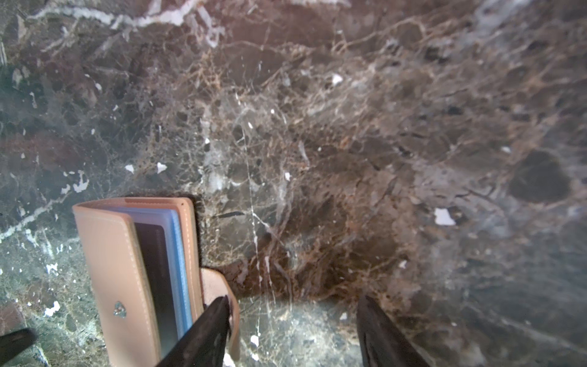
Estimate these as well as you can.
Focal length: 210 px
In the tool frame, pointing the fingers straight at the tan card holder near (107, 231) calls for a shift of 3.8in to the left and 0.9in up.
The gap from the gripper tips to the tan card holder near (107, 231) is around 4.0in.
